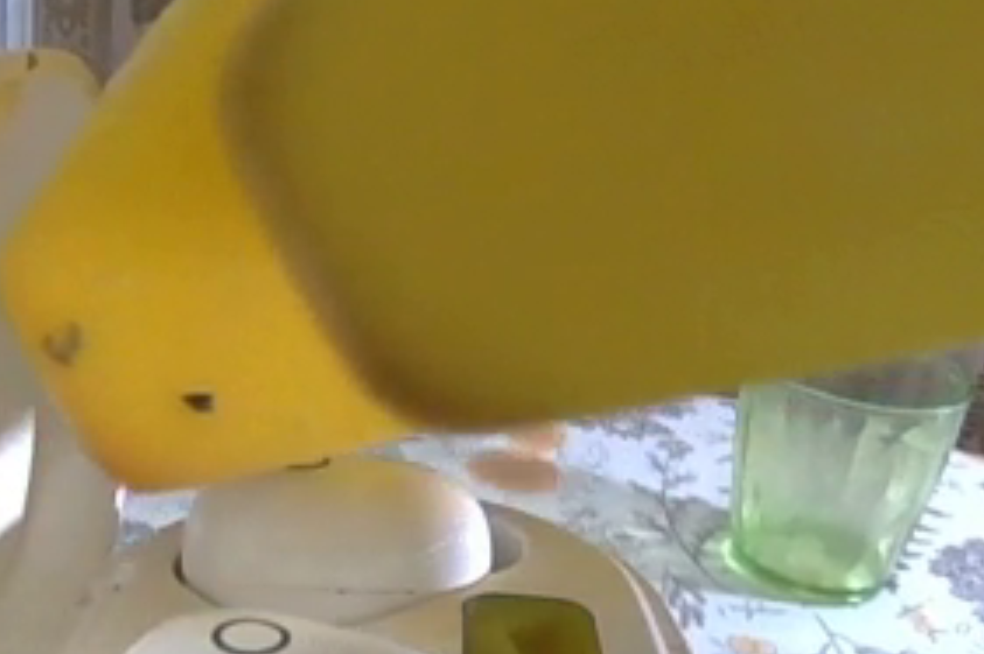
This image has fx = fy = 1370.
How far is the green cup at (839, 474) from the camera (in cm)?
49.6
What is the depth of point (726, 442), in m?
0.646
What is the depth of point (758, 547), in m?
0.535
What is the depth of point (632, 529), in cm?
56.5
